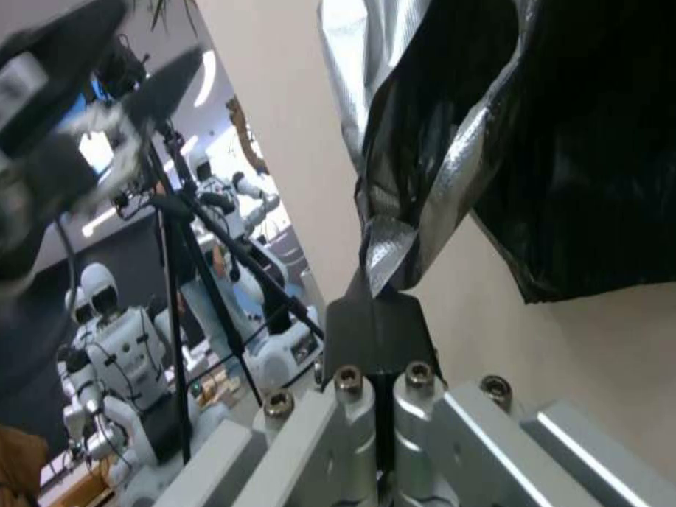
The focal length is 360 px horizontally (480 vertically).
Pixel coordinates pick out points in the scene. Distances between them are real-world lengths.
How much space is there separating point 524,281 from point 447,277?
15.7 centimetres

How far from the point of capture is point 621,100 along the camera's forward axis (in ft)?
0.87

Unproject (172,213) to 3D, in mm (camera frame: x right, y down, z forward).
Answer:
(-487, -89, 1067)

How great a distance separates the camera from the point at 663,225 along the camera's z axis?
26.4cm

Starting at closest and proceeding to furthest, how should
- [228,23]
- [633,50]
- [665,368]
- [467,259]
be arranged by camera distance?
[633,50], [665,368], [467,259], [228,23]

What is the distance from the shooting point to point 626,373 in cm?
39.8

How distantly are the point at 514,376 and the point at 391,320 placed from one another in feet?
1.52

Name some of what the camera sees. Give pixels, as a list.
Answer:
- bag (444, 135)

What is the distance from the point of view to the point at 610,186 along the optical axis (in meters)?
0.28

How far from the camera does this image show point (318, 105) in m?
0.57

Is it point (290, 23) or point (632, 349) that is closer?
point (632, 349)

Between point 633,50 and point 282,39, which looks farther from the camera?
point 282,39

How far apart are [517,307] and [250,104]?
54.6cm

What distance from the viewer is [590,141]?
0.930ft

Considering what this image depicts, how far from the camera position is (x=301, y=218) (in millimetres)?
732

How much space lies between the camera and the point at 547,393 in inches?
18.72

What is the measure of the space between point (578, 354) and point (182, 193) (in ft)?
3.54

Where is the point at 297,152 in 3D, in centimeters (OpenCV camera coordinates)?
(-7.3, -13.8, 65.8)
